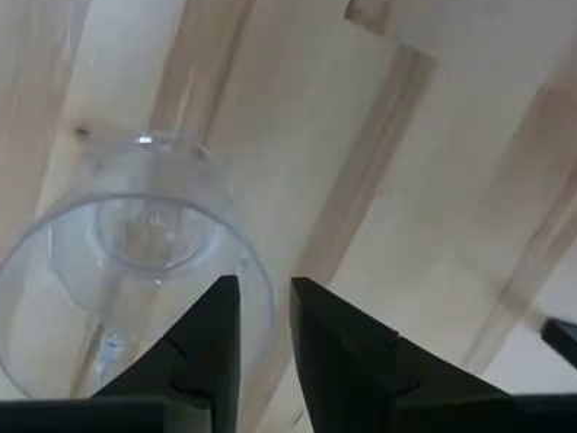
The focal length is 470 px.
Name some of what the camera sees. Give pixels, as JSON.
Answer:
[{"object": "small clear glass", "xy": [102, 290]}]

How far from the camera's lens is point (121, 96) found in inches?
6.76

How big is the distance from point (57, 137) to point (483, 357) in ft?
0.74

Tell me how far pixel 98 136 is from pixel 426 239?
0.15 m

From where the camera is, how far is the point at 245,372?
0.751ft

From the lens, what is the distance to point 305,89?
185 millimetres

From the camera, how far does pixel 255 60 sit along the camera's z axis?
0.18 metres

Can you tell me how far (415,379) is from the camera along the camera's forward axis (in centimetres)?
6.6

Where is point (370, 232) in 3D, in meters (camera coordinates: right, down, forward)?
(0.035, 0.007, 0.213)

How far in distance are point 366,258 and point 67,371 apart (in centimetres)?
14.7

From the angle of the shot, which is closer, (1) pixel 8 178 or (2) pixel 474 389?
(2) pixel 474 389

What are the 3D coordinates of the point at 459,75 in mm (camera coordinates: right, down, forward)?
(66, -56, 195)

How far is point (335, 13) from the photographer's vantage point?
0.18 metres

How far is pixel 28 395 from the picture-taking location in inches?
8.32

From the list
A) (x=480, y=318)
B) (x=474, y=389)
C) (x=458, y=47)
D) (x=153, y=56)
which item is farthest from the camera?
(x=480, y=318)

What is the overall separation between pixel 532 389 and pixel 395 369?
0.24 metres

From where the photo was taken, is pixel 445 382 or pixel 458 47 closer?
pixel 445 382

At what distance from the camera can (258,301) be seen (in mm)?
214
